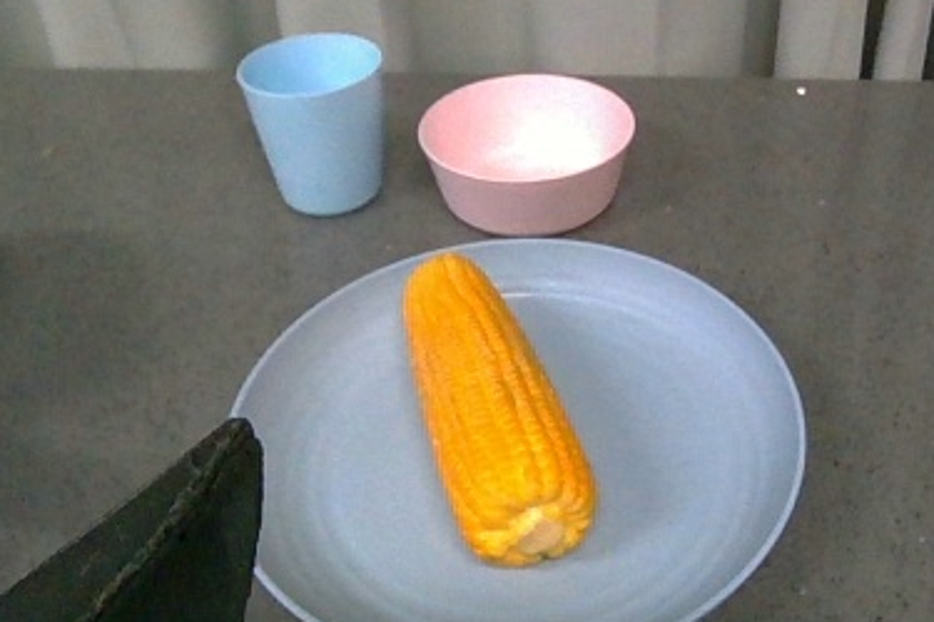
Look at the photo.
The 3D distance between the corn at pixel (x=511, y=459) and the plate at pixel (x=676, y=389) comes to 10.8 cm.
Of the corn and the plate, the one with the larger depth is the plate.
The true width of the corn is 4.8 cm.
